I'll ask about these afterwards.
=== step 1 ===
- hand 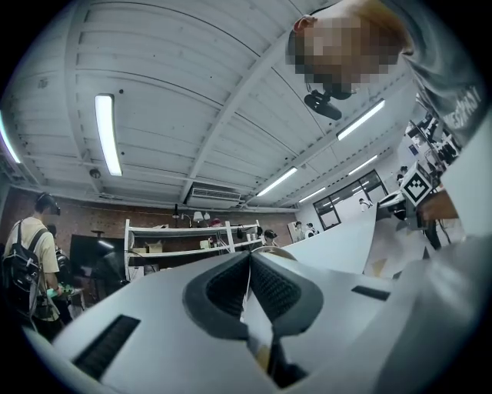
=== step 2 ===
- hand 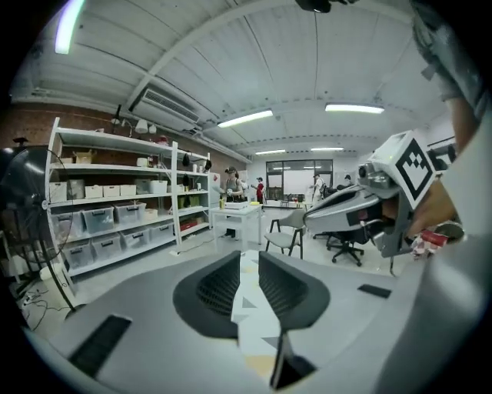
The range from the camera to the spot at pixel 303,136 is 11.8 feet.
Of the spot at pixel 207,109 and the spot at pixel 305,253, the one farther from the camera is the spot at pixel 207,109.
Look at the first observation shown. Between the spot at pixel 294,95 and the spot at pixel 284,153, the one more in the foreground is the spot at pixel 294,95.
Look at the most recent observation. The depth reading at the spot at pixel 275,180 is 19.7 feet.
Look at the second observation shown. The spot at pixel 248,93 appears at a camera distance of 5.8 feet.
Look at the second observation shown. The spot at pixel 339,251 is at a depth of 4.9 feet.
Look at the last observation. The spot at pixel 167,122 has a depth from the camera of 6.5 feet.
